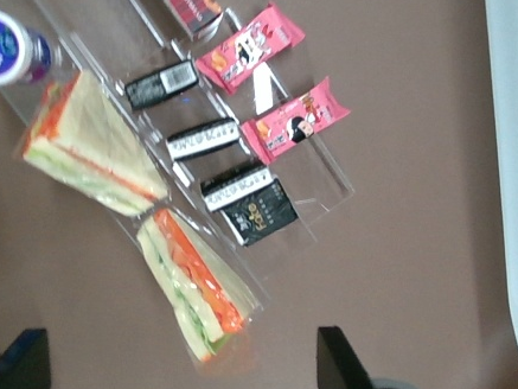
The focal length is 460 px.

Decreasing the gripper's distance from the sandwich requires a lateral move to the left.
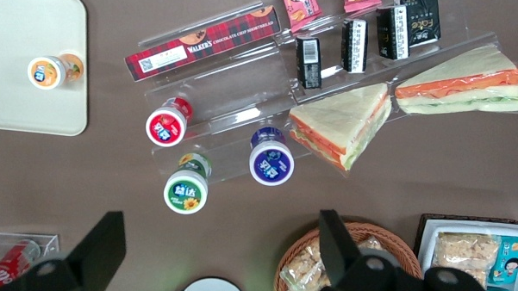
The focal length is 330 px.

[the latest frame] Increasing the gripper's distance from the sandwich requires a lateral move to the left.
